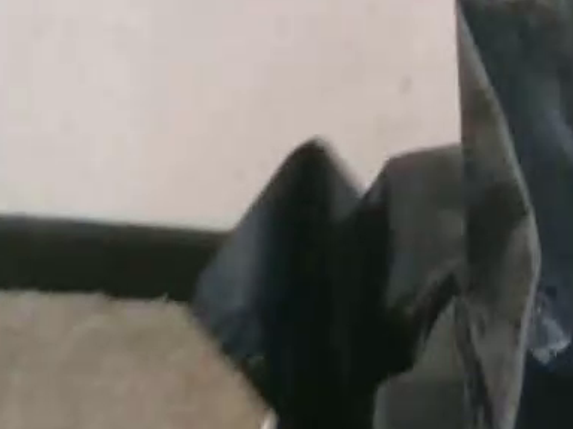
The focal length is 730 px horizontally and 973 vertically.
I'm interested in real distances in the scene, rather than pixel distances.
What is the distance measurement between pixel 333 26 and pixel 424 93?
0.072 m

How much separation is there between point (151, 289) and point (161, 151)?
100 millimetres

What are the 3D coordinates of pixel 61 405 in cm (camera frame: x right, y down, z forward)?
(-15.6, 10.4, 54.2)

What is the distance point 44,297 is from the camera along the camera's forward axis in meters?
0.585

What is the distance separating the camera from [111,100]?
0.502m

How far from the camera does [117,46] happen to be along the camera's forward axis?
479 mm

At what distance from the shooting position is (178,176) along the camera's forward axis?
1.754ft

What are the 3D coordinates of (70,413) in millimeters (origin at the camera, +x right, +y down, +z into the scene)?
(-150, 107, 540)

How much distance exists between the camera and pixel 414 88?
489 mm

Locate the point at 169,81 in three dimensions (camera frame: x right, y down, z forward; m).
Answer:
(-0.072, -0.062, 0.491)

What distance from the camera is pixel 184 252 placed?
0.566m

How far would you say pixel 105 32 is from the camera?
1.555 ft

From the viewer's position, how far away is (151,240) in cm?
56.2

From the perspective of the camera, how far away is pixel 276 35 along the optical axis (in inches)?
18.53
